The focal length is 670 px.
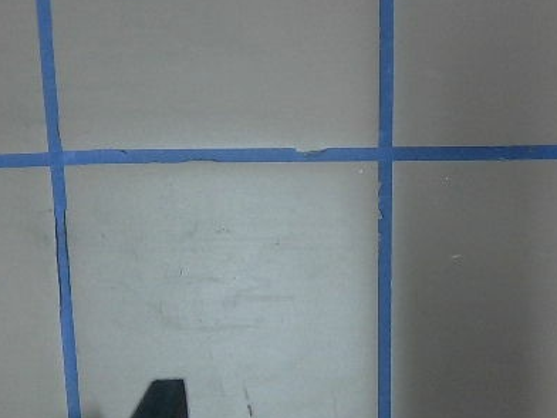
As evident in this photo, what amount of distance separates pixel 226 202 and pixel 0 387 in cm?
23.3

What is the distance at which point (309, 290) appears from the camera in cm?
48.9

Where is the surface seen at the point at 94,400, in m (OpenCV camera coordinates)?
(-0.142, 0.148, 0.525)

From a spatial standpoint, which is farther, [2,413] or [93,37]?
[2,413]

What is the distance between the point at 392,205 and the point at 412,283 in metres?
0.059

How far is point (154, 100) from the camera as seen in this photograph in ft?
1.602

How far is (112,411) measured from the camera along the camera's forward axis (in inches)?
20.63

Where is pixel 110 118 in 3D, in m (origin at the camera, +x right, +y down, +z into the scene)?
(-0.121, -0.065, 0.495)

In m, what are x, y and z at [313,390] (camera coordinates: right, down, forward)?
(0.026, 0.137, 0.499)

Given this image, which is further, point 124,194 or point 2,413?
point 2,413

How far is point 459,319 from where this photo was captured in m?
0.476

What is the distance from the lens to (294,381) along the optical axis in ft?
1.640

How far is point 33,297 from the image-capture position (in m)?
0.521

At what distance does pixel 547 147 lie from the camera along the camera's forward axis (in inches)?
17.78

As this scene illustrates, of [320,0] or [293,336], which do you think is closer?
[320,0]

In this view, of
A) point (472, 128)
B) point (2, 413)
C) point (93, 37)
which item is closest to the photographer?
point (472, 128)

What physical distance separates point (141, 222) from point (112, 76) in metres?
0.107

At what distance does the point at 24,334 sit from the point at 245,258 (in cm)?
18.3

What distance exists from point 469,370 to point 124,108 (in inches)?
12.44

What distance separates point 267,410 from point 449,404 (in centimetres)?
13.8

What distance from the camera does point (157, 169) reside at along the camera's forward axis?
1.623ft

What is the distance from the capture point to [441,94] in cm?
45.8

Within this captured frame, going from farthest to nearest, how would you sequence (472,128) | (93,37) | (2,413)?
(2,413) → (93,37) → (472,128)
